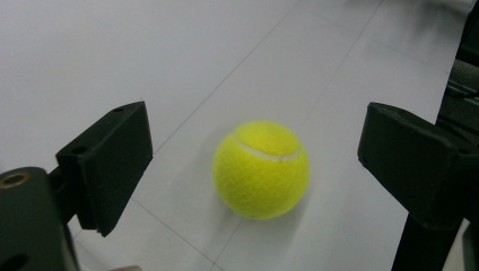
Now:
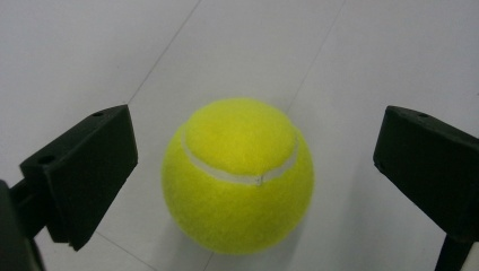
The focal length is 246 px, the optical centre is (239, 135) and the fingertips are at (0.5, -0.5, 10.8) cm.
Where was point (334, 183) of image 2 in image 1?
[326, 184]
